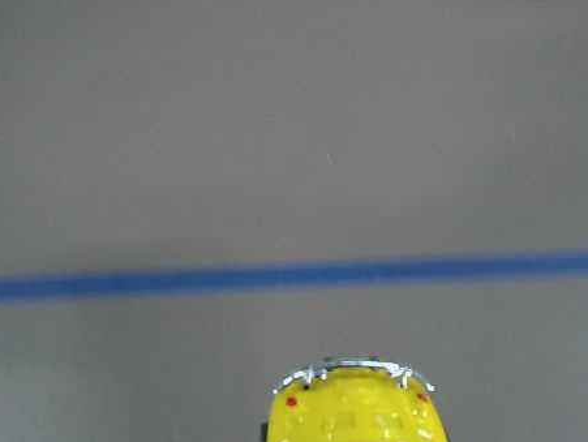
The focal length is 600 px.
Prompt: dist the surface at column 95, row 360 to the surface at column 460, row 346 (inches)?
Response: The distance is about 6.1 in.

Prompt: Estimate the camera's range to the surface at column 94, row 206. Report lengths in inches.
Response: 10.3 in.

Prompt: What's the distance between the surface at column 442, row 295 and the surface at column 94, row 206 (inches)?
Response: Looks like 6.1 in.

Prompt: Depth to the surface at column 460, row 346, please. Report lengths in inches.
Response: Its depth is about 10.0 in.

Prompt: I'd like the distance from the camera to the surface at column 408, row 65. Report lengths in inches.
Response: Around 10.3 in.

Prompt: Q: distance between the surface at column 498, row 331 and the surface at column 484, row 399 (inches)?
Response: Roughly 1.1 in in a straight line.

